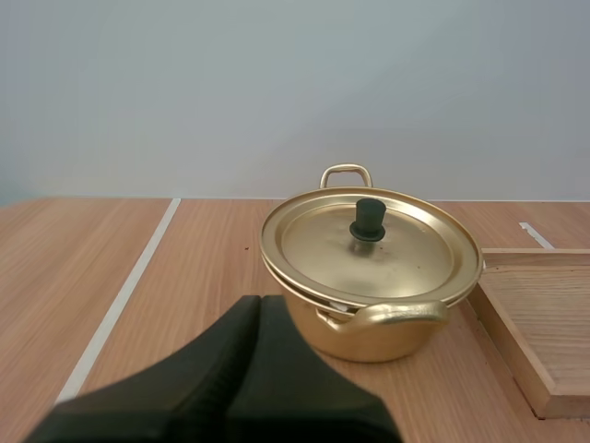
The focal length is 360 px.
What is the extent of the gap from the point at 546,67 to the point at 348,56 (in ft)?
0.750

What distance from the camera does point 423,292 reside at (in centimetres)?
23.3

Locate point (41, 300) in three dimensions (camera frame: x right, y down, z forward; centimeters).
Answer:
(-23.1, 7.1, 31.6)

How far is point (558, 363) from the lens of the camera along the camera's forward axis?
10.33 inches

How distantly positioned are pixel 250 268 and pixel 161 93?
0.759 feet

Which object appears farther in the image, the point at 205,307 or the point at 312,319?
the point at 205,307

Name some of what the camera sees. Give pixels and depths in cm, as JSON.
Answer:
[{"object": "pot", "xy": [379, 327], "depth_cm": 19.6}]

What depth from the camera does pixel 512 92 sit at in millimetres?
423

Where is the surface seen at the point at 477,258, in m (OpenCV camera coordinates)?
(0.129, 0.028, 0.261)

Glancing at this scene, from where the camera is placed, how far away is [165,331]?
11.42 inches

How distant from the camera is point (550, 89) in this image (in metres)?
0.422

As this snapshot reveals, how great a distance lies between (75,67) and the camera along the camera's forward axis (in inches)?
15.66

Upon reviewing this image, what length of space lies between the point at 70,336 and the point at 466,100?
47.2cm

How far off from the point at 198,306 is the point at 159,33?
0.955 ft

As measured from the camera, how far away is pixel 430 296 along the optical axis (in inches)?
8.84

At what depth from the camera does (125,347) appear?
27.5 cm

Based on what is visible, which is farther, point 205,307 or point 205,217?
point 205,217

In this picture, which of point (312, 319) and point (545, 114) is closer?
point (312, 319)
